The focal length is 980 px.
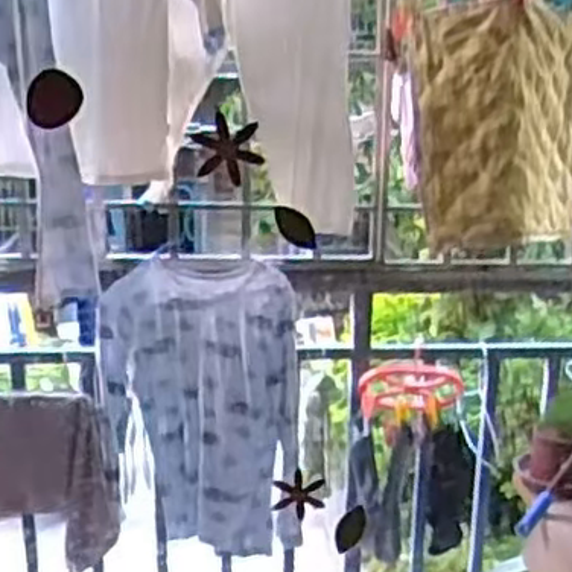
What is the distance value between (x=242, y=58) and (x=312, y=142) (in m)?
0.200

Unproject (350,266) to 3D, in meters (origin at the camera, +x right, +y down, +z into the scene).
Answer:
(0.133, -0.039, 2.015)

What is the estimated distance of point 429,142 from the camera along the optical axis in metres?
1.679

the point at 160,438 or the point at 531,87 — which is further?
the point at 160,438

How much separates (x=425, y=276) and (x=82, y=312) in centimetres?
70.1

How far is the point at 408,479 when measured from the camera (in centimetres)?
214.9

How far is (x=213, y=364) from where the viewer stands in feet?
6.315

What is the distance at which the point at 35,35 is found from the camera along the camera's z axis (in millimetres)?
1728

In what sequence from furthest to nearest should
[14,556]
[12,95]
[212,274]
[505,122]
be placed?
1. [14,556]
2. [212,274]
3. [12,95]
4. [505,122]

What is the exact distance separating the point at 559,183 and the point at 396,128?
39.6 centimetres

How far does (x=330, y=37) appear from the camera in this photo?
182.7 cm

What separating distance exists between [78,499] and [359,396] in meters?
0.650

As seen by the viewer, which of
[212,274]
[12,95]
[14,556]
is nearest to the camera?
[12,95]

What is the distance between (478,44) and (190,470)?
1.006 metres

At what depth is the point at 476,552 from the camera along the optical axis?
229.1 cm

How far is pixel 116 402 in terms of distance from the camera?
2.034m

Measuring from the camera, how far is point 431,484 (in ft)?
7.353

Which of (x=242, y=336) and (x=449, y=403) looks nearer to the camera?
(x=242, y=336)

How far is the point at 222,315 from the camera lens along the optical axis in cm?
189.9

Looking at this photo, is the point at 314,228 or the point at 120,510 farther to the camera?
the point at 120,510

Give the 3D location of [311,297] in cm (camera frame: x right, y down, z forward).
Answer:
(5.4, 2.5, 211.1)

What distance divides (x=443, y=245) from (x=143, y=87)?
2.060 ft

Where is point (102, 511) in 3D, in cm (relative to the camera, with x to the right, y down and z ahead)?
(-39.7, 49.1, 212.7)
